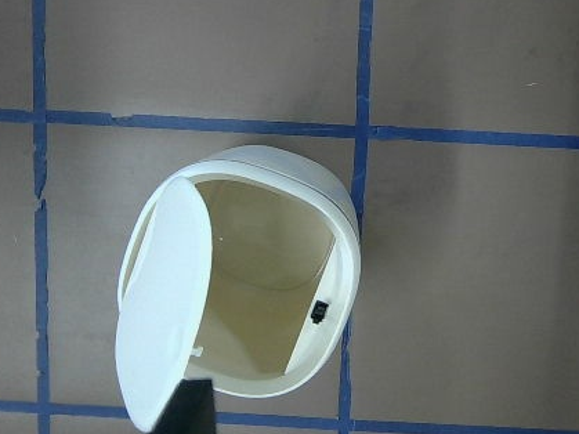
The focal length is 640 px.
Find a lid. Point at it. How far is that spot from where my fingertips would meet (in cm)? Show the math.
Where the fingertips would meet: at (406, 393), depth ≈ 16.0 cm
Lid: at (163, 302), depth ≈ 31.1 cm
Forward = object depth - fingertip depth = 31.1 - 16.0 = 15.1 cm
Right of the fingertips ≈ -10.8 cm
Down from the fingertips ≈ 1.2 cm
Straight-line distance = sqrt(forward^2 + right^2 + down^2) = sqrt(15.1^2 + (-10.8)^2 + 1.2^2) = 18.6 cm
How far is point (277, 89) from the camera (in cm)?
47.9
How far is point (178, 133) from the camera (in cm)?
48.4
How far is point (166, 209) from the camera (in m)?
0.34
